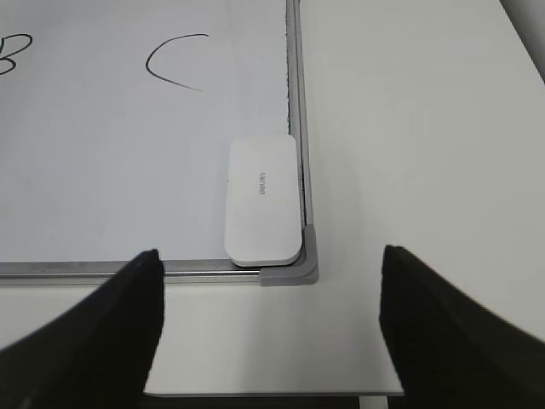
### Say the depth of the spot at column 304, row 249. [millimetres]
That's 335 mm.

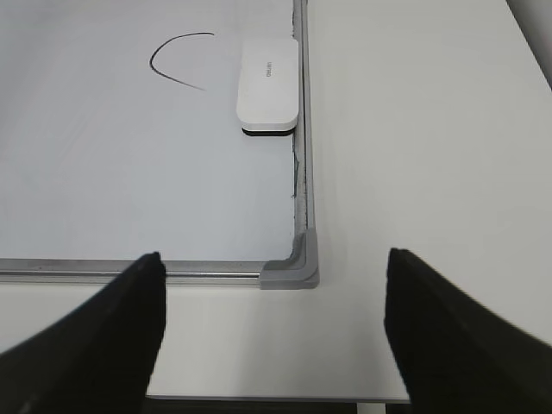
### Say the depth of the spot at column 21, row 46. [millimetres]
That's 517 mm.

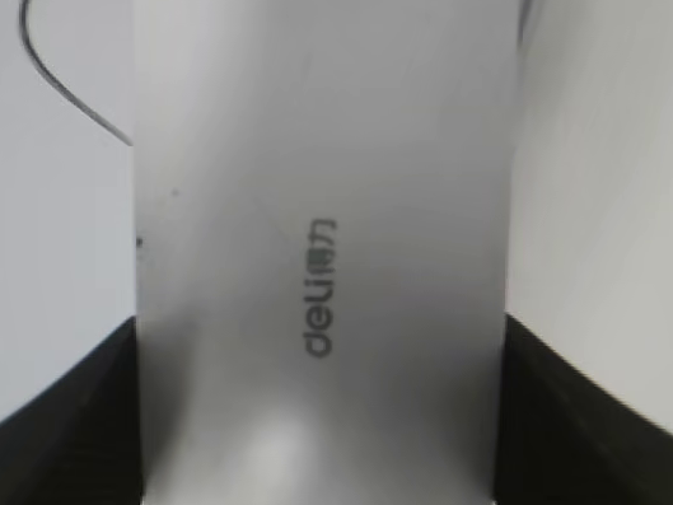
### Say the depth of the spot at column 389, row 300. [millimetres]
That's 102 mm.

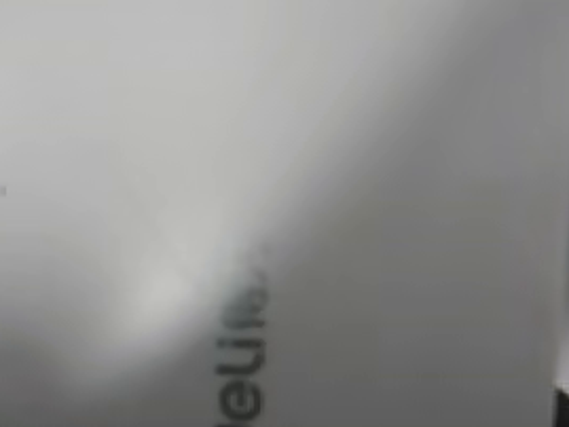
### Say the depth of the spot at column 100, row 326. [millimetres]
That's 98 mm.

